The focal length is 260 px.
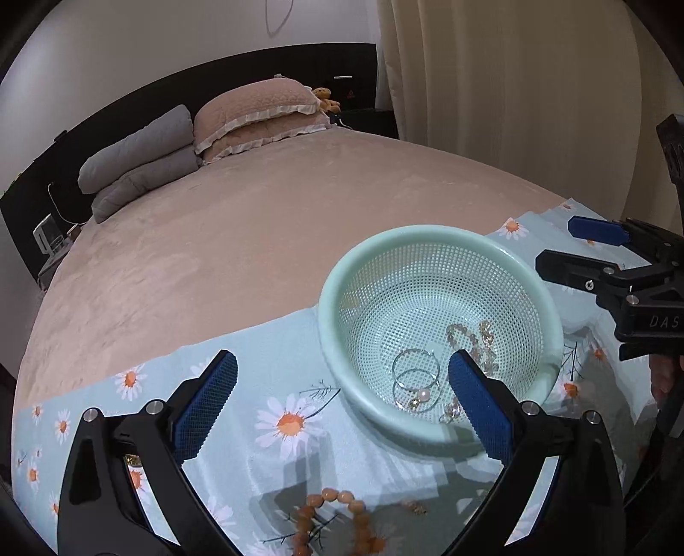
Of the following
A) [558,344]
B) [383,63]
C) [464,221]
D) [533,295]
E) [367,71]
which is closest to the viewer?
[558,344]

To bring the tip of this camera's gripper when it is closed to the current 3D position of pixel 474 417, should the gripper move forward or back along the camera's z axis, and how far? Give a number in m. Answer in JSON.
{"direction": "back", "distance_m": 0.050}

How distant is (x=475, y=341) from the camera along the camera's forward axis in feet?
0.80

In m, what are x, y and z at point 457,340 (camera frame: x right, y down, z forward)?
(0.122, 0.065, 0.251)

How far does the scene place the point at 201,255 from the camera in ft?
1.37

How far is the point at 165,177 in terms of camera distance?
0.94m

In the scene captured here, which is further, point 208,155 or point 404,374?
point 208,155

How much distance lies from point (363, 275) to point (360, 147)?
28.31 inches

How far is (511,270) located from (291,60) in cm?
178.2

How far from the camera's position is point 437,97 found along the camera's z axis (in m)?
1.14

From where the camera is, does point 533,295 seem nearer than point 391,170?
Yes

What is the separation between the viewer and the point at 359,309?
262 mm

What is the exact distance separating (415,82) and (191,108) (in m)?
1.32

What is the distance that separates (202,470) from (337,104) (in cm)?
177.9

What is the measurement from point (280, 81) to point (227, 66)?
1.334 ft

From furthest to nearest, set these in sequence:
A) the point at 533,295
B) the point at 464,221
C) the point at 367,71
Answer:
the point at 367,71
the point at 464,221
the point at 533,295

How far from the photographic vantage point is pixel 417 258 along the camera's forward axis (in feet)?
0.92

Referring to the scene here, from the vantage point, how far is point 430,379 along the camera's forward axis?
225 mm

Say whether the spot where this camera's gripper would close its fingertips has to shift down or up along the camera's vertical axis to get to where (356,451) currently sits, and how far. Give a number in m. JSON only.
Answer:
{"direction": "down", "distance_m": 0.107}

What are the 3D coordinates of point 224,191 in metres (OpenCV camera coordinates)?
(-0.330, -0.245, 0.667)

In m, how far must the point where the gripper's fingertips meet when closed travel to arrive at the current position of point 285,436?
0.13

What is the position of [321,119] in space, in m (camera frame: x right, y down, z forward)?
(-0.098, -0.819, 1.183)

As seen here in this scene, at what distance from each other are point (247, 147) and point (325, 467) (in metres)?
1.31

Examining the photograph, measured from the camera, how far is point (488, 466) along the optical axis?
0.490 feet

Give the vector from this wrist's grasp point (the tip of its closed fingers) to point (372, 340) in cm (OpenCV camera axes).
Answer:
(3.2, 2.8, 13.0)

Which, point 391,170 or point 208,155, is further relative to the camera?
point 208,155

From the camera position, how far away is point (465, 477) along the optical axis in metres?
0.15
